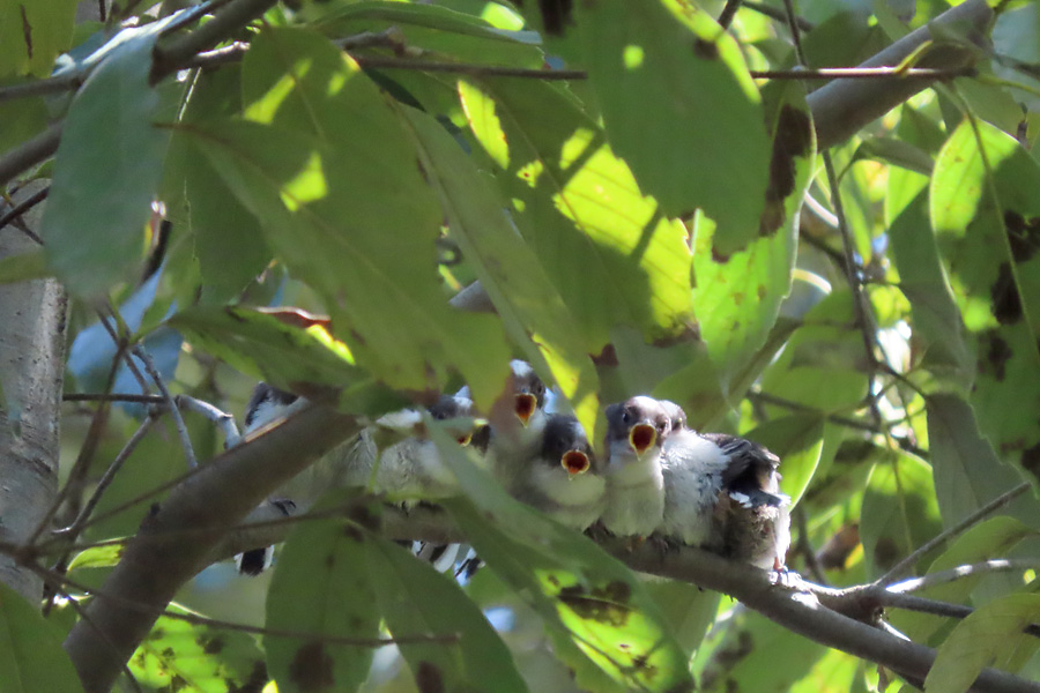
the green leaf at [350, 213] depth estimate: 67 centimeters.
the green leaf at [350, 213] actual length: 18 centimeters.
object length the sunlit leaf at [510, 269]: 16 centimeters.
the green leaf at [350, 213] real width: 7 centimeters.
